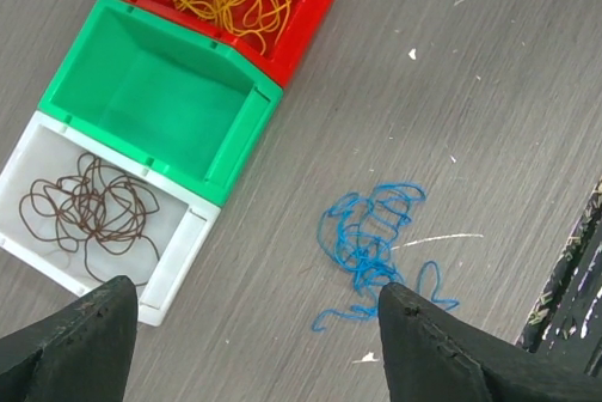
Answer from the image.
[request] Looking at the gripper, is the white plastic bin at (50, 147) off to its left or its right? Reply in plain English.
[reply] For alignment with the white plastic bin at (50, 147), the direction of travel is left.
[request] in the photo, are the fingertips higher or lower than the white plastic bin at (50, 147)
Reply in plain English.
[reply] In the photo, the fingertips appear lower than the white plastic bin at (50, 147).
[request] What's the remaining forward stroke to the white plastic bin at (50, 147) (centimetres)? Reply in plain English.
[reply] Along the gripper's pointing direction, the white plastic bin at (50, 147) lies ahead of the fingertips by 28.1 cm.
